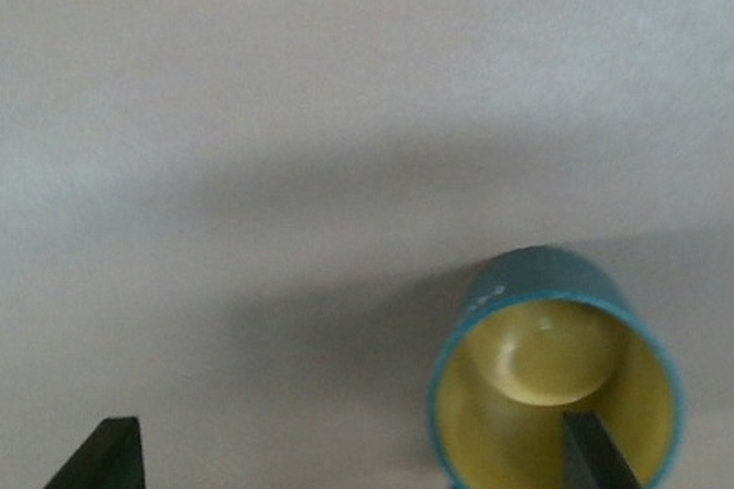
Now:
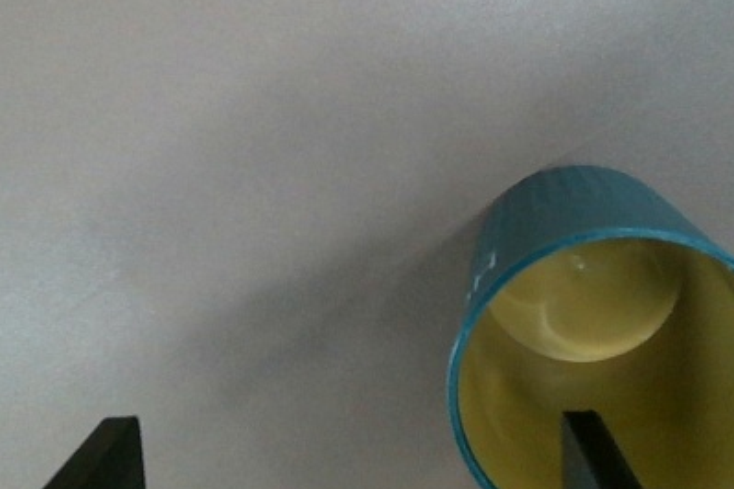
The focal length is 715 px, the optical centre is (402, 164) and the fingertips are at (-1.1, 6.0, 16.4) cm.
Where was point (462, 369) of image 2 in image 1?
[444, 373]
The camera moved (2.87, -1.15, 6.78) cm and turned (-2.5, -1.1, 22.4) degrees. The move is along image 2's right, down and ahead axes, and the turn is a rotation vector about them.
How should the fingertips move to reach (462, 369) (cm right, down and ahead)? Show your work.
In image 1: (444, 373)
Lens distortion: small
Without the rotation = (444, 373) rotated by (2.5, 1.1, -22.4) degrees = (527, 307)
Parallax in x = 527 - 462 = 65 px
Pixels from centre = 527 - 402 = 125 px
Depth = (focal length * move right - pixels from centre * move ahead) / parallax = (715 * 2.87 - 125 * 6.78) / 65 = (2052.05 - 847.5) / 65 = 1204.55 / 65 = 18.5 cm
Right of the camera = (x - centre x) * depth / focal length = (462 - 402) * 18.5 / 715 = 1.6 cm
Down from the camera = (y - centre y) * depth / focal length = (369 - 164) * 18.5 / 715 = 5.3 cm
From the fingertips = (right, down, depth) - fingertips = (1.6, 5.3, 18.5) - (-1.1, 6.0, 16.4) = (2.7, -0.7, 2.1) cm
Between the fingers? no
